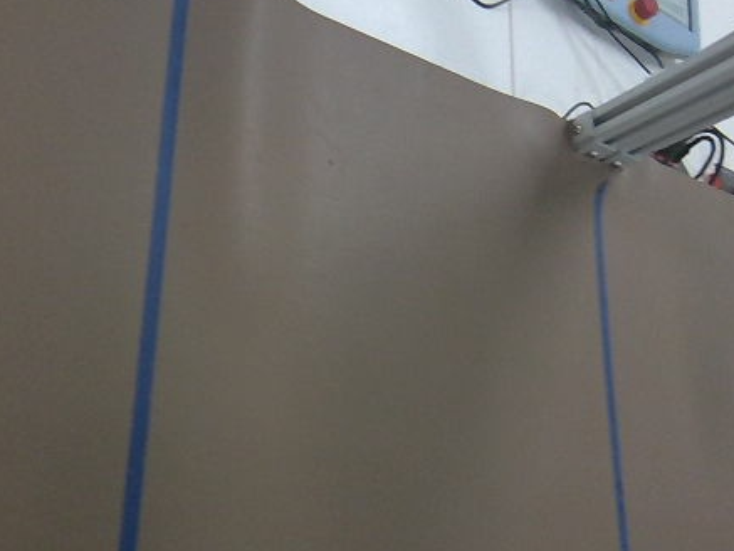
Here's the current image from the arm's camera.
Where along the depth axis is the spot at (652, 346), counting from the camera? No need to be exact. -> approx. 28 inches
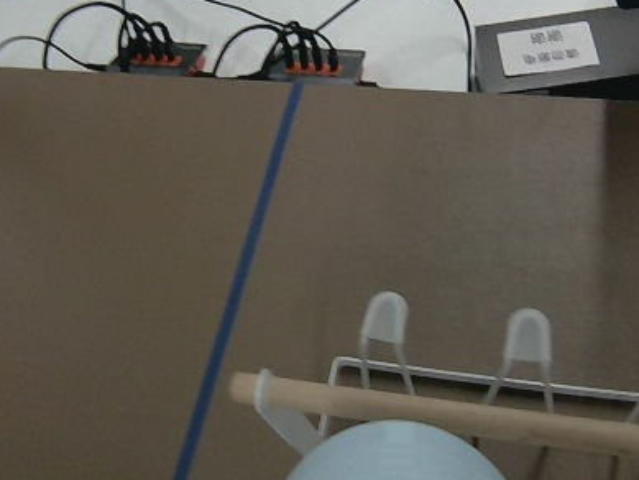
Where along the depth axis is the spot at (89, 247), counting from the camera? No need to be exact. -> approx. 24 inches
